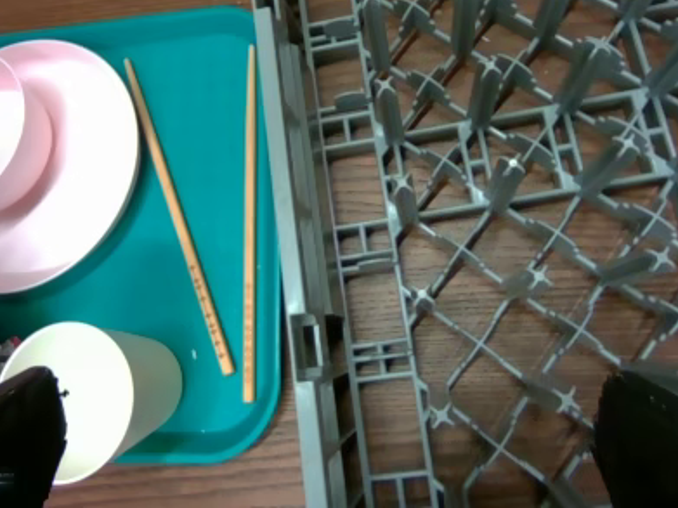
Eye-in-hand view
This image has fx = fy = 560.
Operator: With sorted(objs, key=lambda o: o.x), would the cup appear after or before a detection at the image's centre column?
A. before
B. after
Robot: A.
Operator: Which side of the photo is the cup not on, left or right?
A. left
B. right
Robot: B.
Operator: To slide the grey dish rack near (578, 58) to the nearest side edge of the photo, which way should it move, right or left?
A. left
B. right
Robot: B.
